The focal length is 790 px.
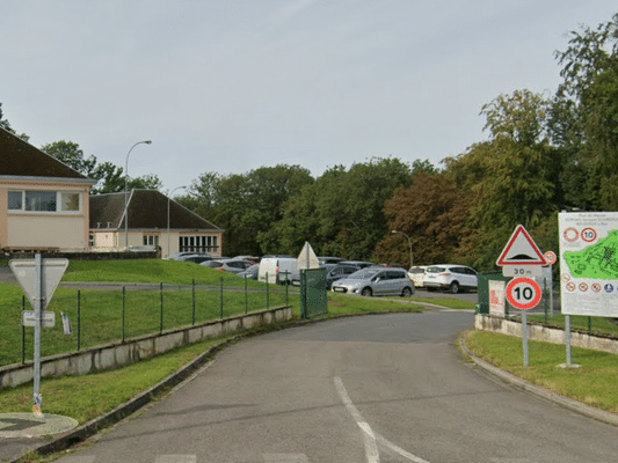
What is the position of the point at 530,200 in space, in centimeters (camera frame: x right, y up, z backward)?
(1681, 233, -5996)

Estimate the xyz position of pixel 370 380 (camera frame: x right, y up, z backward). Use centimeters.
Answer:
(116, -281, -1490)

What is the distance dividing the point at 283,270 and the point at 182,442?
3577cm

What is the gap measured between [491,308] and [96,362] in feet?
49.3

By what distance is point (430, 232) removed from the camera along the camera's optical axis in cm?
7897

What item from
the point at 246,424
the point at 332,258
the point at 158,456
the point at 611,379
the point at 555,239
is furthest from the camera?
the point at 332,258

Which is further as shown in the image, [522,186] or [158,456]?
[522,186]

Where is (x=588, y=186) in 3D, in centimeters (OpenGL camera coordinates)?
(1987, 317, -5618)

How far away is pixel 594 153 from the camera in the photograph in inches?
1733

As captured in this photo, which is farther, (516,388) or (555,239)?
(555,239)

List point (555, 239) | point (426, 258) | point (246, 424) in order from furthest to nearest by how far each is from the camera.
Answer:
point (426, 258)
point (555, 239)
point (246, 424)

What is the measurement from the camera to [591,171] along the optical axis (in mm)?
46588

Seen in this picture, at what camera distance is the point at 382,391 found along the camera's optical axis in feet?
43.9

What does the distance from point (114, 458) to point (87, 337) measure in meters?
9.78

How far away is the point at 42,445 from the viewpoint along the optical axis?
338 inches

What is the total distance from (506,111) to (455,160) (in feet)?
27.3

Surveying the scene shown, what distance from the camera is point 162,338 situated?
19.2 m

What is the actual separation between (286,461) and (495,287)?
1908 cm

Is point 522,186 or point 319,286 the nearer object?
point 319,286

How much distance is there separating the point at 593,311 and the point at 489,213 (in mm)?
46689

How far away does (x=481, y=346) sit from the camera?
66.3 ft

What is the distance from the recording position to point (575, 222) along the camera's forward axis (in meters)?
16.1

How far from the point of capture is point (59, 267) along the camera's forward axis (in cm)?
1054
